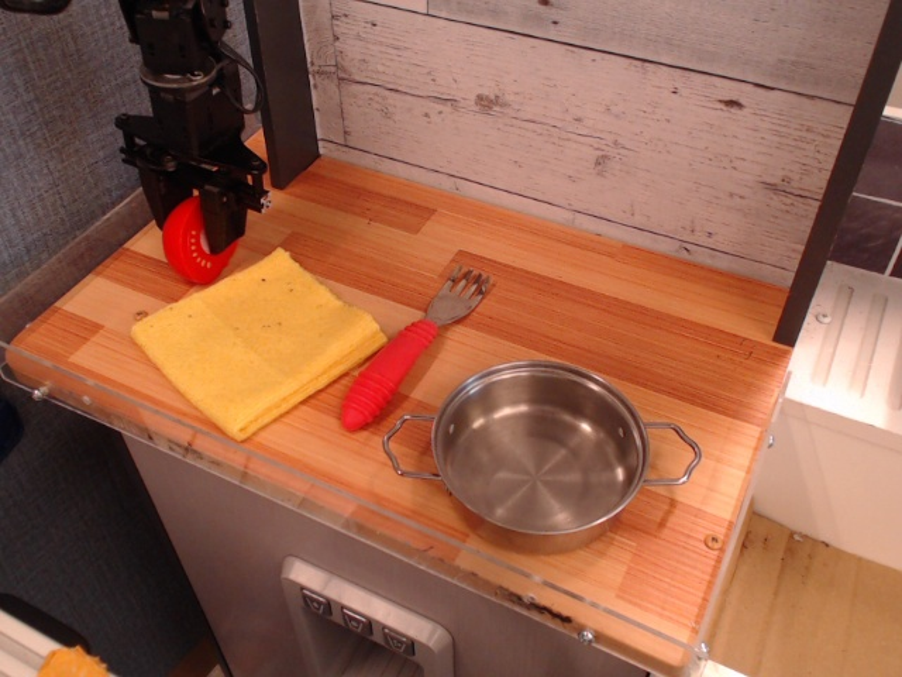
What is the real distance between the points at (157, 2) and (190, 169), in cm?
9.7
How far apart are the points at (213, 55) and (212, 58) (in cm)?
0.4
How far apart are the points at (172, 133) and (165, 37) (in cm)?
5.6
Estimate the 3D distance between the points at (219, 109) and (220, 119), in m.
0.006
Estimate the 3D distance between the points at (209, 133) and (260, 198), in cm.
4.5
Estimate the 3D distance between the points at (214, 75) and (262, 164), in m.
0.053
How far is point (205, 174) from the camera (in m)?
0.501
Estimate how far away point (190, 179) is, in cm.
50.4
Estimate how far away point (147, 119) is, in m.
0.507
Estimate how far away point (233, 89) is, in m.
0.489
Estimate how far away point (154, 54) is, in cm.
44.5
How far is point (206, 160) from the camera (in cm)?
48.0
